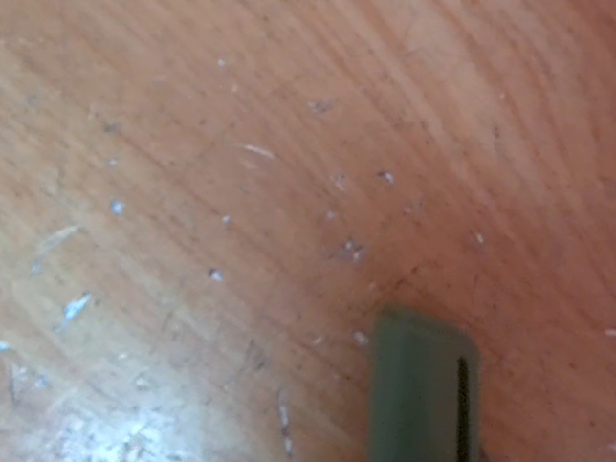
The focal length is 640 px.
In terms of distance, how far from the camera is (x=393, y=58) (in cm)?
9.9

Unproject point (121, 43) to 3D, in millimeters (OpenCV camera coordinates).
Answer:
(-28, -28, 103)

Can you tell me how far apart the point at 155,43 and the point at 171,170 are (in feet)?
0.061

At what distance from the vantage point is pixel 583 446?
103 millimetres

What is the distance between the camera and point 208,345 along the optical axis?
10.7 cm

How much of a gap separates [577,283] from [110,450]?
0.078 metres

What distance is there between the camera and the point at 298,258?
0.104 m

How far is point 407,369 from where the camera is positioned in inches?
3.79

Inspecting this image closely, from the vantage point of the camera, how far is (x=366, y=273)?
0.338ft

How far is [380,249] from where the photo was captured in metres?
0.102

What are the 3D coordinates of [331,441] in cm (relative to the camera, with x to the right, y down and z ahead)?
(0.5, 3.1, 10.7)

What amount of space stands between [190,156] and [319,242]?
24 mm

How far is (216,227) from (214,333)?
0.016m

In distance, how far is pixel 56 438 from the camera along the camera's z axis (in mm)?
111

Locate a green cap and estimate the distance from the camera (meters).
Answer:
(420, 395), 0.095 meters
